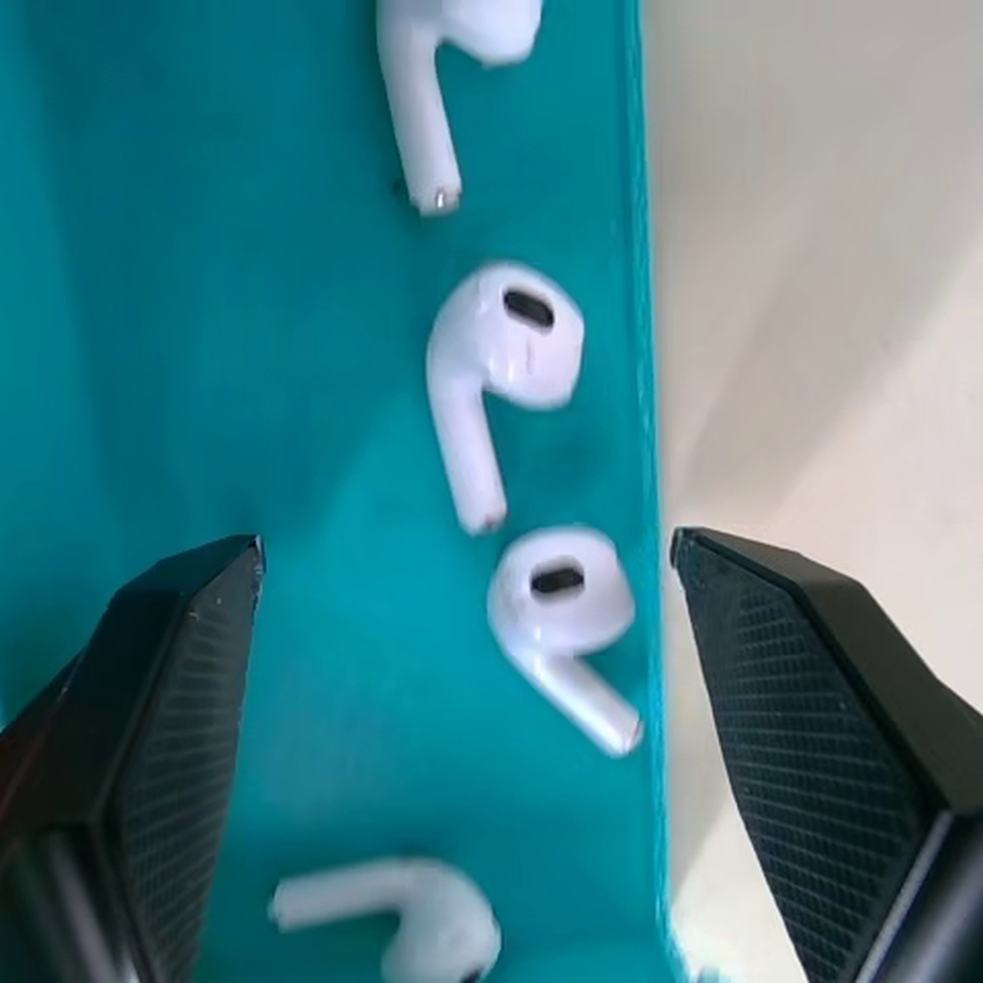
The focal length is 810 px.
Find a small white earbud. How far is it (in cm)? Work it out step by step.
Location: (558, 594)
Edge pixels: (555, 529), (568, 715)
Span in pixels = sqrt((568 - 555)**2 + (715 - 529)**2) = 186 px
Real span ~ 2.6 cm
Depth = focal length * real span / span in pixels = 810 * 2.6 / 186 = 11.3 cm
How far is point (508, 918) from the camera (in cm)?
12.1
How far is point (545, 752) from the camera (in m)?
0.115
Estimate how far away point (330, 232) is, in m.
0.101
